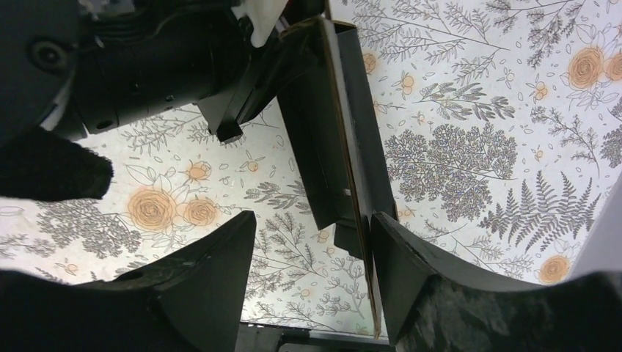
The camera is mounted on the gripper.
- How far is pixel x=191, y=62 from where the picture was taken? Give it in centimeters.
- Pixel x=191, y=62 sits about 13 centimeters away.
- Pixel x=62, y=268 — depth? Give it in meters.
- 0.28 meters or so.
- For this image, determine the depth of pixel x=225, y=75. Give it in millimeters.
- Approximately 139 millimeters.
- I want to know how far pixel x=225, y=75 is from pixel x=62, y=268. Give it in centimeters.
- It comes to 27 centimeters.
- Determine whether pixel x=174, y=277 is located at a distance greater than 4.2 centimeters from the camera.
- Yep
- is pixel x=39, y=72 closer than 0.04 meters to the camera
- Nope
